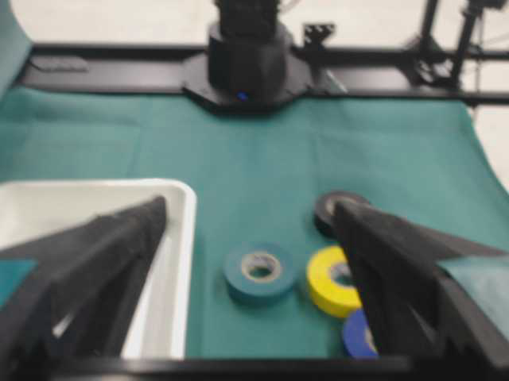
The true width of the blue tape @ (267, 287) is 0.067 m.
